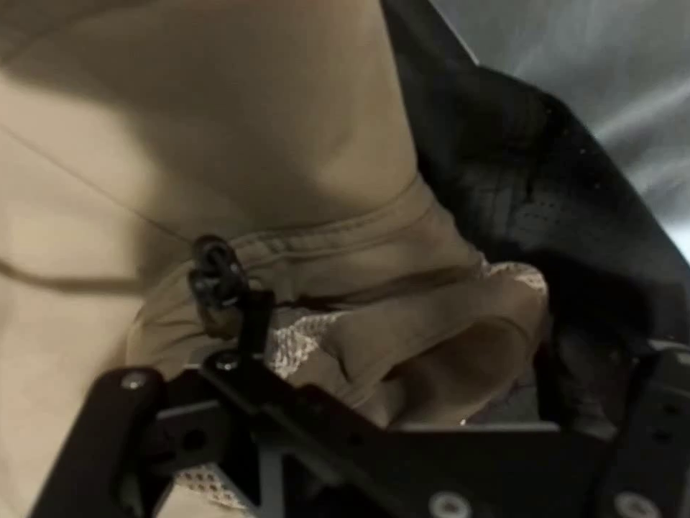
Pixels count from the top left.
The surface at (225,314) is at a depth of 5.7 inches.
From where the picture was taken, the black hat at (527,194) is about 6.9 inches away.
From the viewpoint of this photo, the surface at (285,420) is 3.5 inches away.
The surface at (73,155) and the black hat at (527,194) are 5.5 inches apart.
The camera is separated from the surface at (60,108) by 5.7 inches.
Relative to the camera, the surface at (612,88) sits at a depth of 7.1 inches.
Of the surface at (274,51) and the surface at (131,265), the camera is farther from the surface at (131,265).
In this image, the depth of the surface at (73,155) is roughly 5.8 inches.
